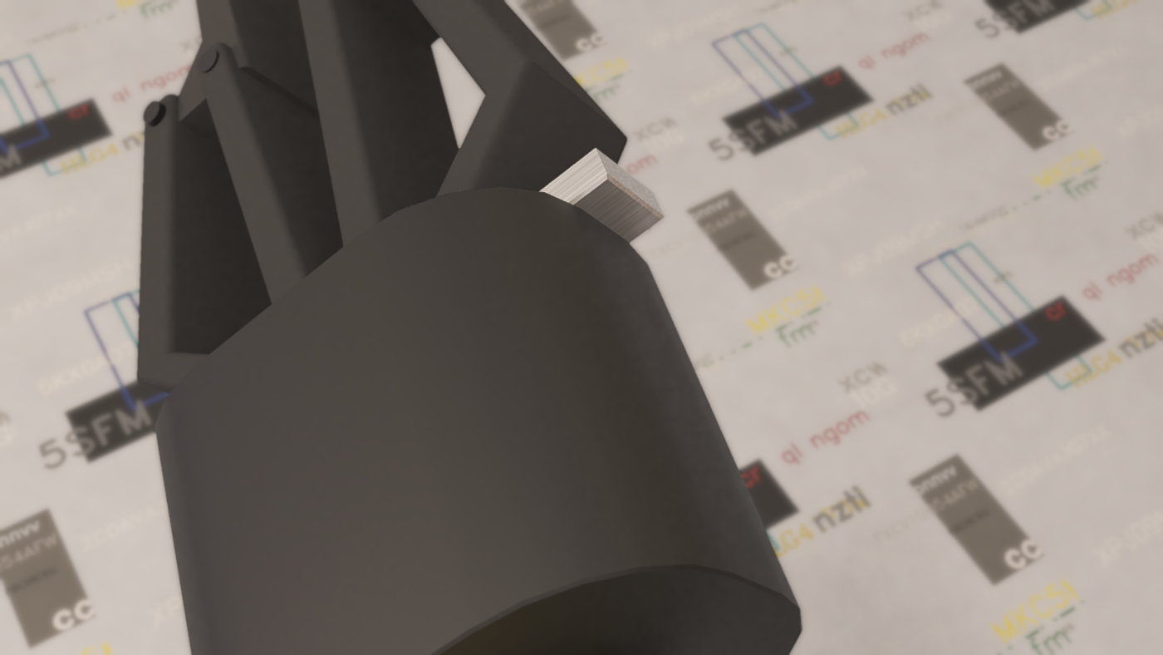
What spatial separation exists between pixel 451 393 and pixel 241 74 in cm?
10.4

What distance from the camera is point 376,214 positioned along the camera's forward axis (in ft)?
0.701

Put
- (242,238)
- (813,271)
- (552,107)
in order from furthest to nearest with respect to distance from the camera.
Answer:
(813,271), (242,238), (552,107)

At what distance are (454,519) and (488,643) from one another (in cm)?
1.4

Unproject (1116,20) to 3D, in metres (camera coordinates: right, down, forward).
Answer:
(0.562, -0.323, 1.515)

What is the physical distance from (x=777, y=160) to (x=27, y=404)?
0.718 meters

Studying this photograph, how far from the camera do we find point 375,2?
250 mm

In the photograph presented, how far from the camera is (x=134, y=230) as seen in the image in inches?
52.47

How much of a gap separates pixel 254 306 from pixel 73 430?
102.7 cm

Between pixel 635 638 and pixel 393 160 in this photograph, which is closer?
pixel 635 638

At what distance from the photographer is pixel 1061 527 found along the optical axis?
1.174 meters

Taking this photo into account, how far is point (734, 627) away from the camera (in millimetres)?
179

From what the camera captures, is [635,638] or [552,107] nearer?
[635,638]

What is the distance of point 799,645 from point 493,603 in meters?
0.994

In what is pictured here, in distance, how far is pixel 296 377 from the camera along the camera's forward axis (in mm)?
189

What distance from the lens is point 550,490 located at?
0.164m

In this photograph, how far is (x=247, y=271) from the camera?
0.257 m

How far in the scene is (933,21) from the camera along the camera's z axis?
4.952 ft

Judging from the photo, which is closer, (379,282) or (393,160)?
(379,282)

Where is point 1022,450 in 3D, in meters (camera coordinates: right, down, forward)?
(0.371, 0.104, 1.214)

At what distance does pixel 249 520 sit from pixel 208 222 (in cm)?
8.5

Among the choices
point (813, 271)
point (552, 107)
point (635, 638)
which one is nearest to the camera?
point (635, 638)

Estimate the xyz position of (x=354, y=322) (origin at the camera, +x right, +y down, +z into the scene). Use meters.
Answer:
(-0.029, -0.001, 0.186)
